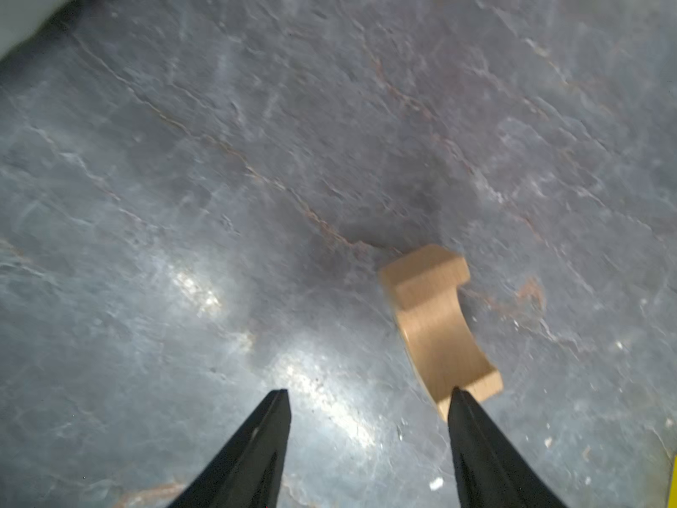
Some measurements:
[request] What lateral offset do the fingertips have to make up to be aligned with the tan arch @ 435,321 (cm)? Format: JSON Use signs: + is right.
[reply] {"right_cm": 3.2}
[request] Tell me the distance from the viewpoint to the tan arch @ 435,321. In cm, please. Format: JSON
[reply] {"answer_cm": 12.9}
